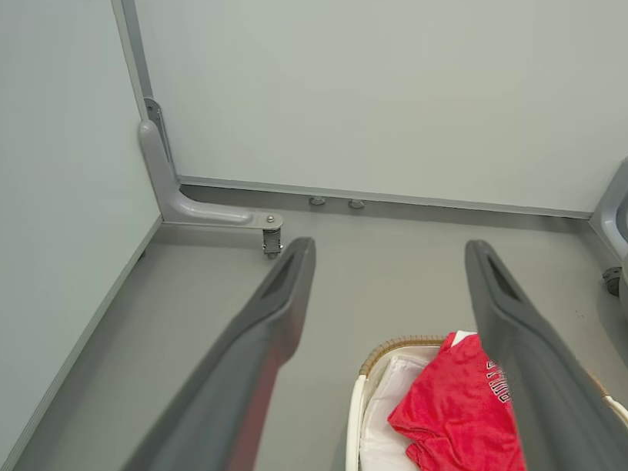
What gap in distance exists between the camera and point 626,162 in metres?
0.684

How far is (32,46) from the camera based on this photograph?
1.288ft

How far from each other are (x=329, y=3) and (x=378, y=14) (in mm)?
78

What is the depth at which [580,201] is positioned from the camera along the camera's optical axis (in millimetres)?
763

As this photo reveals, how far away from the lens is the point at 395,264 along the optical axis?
0.745 meters

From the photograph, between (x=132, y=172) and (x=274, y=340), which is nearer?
(x=274, y=340)

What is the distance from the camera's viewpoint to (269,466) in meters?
0.477

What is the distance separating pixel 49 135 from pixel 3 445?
1.032 feet

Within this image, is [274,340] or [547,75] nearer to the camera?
[274,340]

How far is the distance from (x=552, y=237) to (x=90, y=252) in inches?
35.45

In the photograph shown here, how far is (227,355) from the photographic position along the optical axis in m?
0.074

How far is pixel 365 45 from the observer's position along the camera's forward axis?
2.022ft

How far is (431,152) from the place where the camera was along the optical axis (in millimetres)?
728

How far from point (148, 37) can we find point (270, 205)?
385 mm

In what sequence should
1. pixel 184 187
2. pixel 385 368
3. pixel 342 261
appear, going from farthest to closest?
pixel 184 187
pixel 342 261
pixel 385 368

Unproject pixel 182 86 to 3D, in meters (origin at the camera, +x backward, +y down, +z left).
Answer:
(-0.694, -0.262, 0.226)

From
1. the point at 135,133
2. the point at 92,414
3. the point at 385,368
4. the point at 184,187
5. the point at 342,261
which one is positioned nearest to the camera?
the point at 385,368

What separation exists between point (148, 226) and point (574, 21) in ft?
2.601

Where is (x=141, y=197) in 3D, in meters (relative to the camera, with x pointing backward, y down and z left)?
(-0.640, -0.061, 0.269)

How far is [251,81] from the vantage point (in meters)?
0.675

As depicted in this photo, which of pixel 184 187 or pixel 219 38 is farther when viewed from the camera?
pixel 184 187

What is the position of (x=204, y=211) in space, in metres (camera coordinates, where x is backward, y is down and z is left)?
(-0.711, -0.044, 0.192)

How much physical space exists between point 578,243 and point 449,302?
1.348 feet
